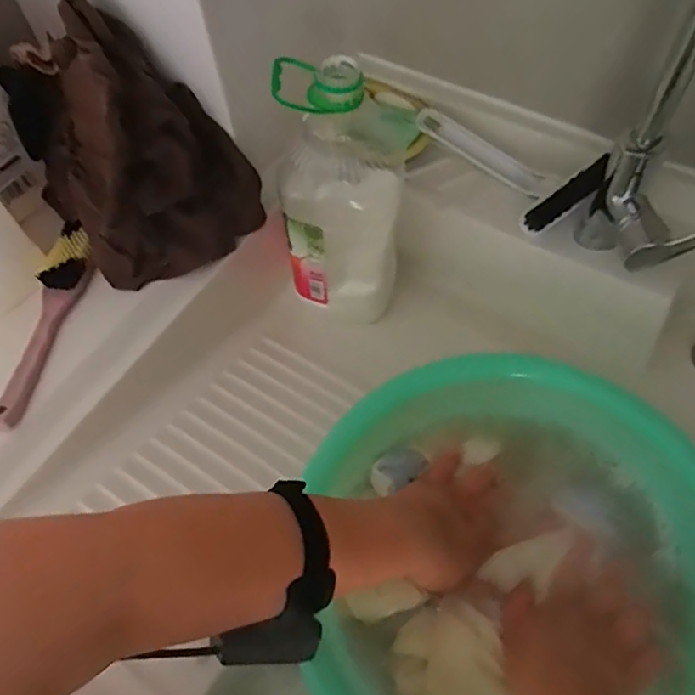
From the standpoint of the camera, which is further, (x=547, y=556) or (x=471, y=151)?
(x=471, y=151)

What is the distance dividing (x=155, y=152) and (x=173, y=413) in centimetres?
25.0

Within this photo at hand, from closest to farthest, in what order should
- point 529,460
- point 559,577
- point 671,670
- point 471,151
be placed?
1. point 671,670
2. point 559,577
3. point 529,460
4. point 471,151

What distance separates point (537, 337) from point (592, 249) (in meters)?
0.110

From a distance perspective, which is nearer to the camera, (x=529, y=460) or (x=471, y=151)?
(x=529, y=460)

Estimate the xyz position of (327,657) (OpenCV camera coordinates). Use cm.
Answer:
(-1.6, 24.9, 46.9)

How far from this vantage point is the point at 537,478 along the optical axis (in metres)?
0.544

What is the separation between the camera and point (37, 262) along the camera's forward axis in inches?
22.55

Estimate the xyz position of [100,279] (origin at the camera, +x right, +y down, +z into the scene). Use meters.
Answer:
(-0.246, -0.067, 0.582)

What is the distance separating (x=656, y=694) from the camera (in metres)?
0.426

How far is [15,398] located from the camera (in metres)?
0.513

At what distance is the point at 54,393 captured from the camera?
0.531 m

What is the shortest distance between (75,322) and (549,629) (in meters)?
0.497

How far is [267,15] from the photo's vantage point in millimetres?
635

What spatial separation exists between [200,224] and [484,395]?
0.329 metres

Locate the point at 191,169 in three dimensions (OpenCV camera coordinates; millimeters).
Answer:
(-151, -173, 567)

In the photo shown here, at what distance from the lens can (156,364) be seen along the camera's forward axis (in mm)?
571

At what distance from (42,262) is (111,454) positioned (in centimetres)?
20.4

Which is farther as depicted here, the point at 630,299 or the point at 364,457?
the point at 630,299

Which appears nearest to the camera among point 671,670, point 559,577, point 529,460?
point 671,670

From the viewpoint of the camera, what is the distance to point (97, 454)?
53.9cm

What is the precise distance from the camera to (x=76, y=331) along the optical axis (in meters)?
0.560

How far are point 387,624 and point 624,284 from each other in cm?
39.9
